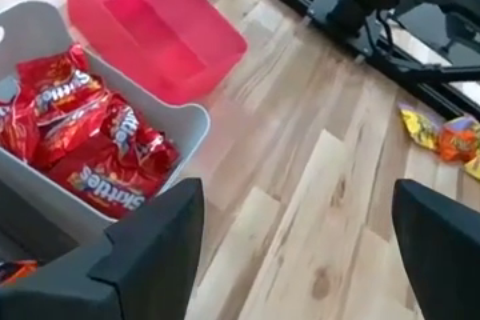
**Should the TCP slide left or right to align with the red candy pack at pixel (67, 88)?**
left

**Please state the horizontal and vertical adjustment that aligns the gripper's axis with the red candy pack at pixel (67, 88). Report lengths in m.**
0.19 left, 0.04 down

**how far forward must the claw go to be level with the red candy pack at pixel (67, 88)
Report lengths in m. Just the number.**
0.28

